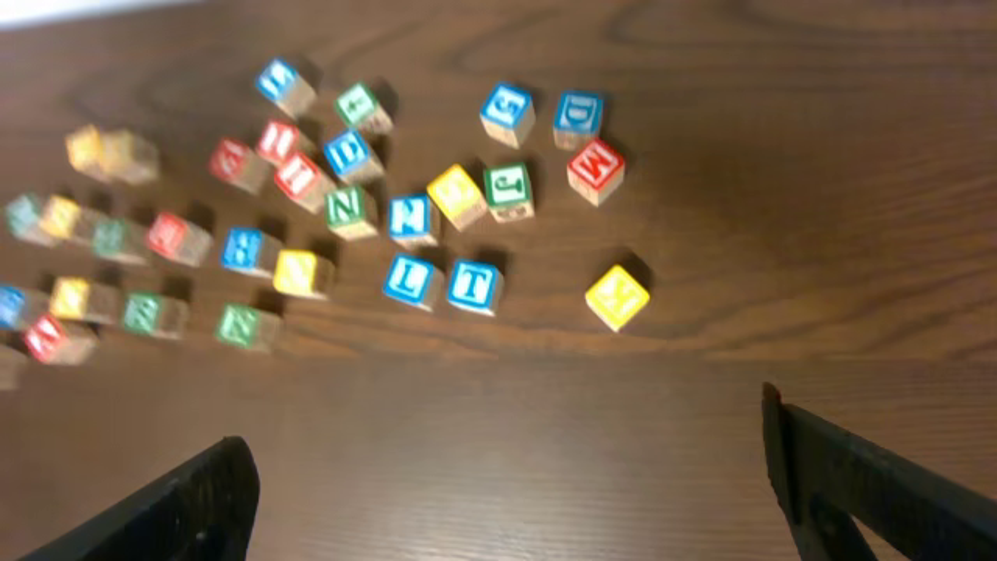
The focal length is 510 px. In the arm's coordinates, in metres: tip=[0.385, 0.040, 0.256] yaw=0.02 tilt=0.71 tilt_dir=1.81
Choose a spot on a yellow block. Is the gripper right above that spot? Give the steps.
Yellow block: pixel (617, 296)
Where the gripper would land: (564, 427)
Offset right in the image ≈ 0.038 m
Offset up in the image ≈ 0.082 m
Image right, in the arm's axes = (cos(yaw), sin(yaw)) = (cos(0.02), sin(0.02)) = (1.000, 0.020)
Image up, in the arm's axes = (-sin(yaw), cos(yaw)) = (-0.020, 1.000)
Move = offset right × image right + offset up × image up = 0.038 × (1.000, 0.020) + 0.082 × (-0.020, 1.000) = (0.036, 0.083) m
Goal = tip + move = (0.385, 0.040) + (0.036, 0.083) = (0.421, 0.123) m
Distance to move = √(0.036² + 0.083²) = 0.090 m
Lined up (within 0.02 m)? 0.090 ≥ 0.02, so no
